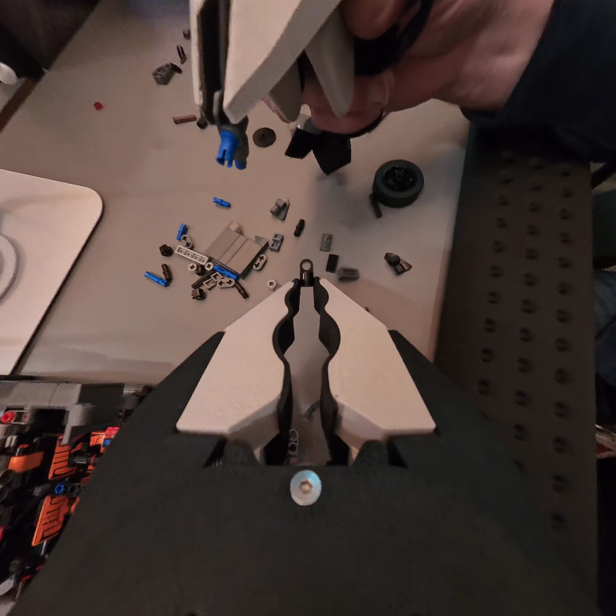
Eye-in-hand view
The distance of the surface at column 436, row 219 from the pale grey tabletop at column 109, row 319 is about 30.0 centimetres.
Between the pale grey tabletop at column 109, row 319 and the surface at column 486, row 601, the greater distance from the camera belongs to the pale grey tabletop at column 109, row 319.
The 3D distance between the surface at column 236, row 233 and the surface at column 601, row 243 comes to 41.2 centimetres.
The z-distance from the camera to the surface at column 236, row 233 is 23.2 centimetres.
